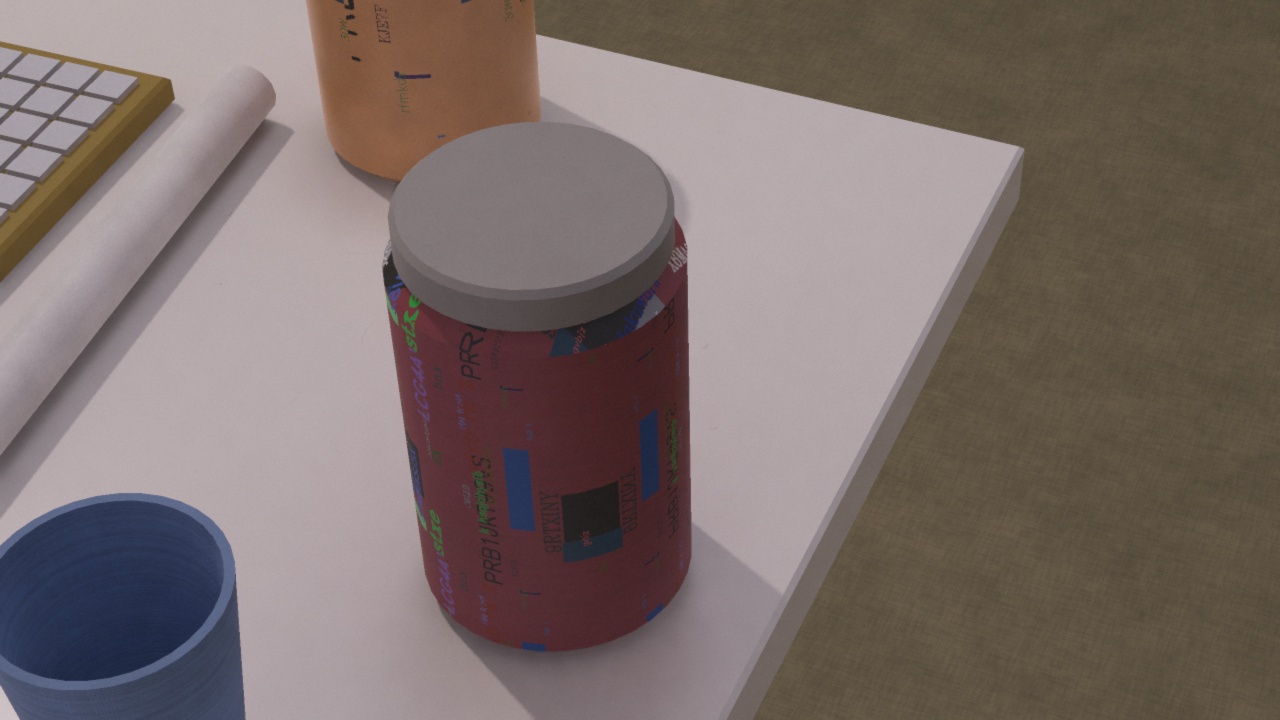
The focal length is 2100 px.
Compute the norm of the vector from the surface at (321, 6) to the jar at (544, 381). 11 inches
Depth of the jar at (544, 381) from the viewer? 23 inches
Q: distance between the surface at (1106, 218) and the surface at (144, 251)? 49 inches
camera to the surface at (518, 191) distance pls 23 inches
Quick sanity check: the surface at (153, 118) more than 66 inches out from the camera? Write 1 for yes and 0 for no. 0
In terms of distance from the camera, does the surface at (1271, 702) exceed the surface at (321, 6)? Write 1 for yes and 0 for no. 1
What's the additional depth of the surface at (1106, 218) compared with the surface at (144, 251)? 43 inches
